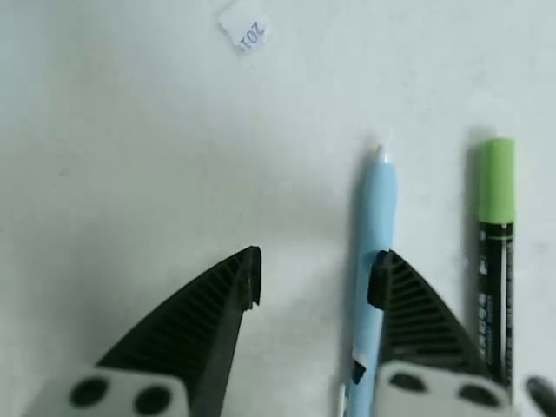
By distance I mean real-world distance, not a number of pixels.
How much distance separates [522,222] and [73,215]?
0.604 feet

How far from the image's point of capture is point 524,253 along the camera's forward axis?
15.4 centimetres

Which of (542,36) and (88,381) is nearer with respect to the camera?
(88,381)

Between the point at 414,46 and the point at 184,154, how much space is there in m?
0.097

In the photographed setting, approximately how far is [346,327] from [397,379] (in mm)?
94

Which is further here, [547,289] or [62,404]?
[547,289]

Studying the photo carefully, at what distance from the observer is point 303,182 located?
0.521 ft

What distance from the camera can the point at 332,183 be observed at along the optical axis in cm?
15.8

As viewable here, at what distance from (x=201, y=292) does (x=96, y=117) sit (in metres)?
0.095

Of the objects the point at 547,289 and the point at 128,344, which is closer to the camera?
the point at 128,344

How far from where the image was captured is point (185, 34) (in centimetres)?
15.1

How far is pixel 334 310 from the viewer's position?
169 mm

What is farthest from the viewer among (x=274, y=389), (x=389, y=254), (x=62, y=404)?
(x=274, y=389)

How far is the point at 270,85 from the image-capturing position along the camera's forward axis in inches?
6.06

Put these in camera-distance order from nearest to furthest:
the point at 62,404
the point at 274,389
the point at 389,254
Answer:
the point at 62,404, the point at 389,254, the point at 274,389

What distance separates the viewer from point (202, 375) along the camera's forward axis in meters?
0.084

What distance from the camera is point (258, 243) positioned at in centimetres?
16.6

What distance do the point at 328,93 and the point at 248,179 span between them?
0.046 m

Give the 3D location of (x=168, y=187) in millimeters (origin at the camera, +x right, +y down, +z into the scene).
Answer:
(-43, -6, 165)

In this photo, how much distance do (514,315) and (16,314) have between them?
21.9 cm

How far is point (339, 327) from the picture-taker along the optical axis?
170mm

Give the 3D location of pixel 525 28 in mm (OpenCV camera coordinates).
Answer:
(88, -61, 138)

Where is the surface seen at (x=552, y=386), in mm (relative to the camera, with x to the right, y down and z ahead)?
(116, 76, 162)
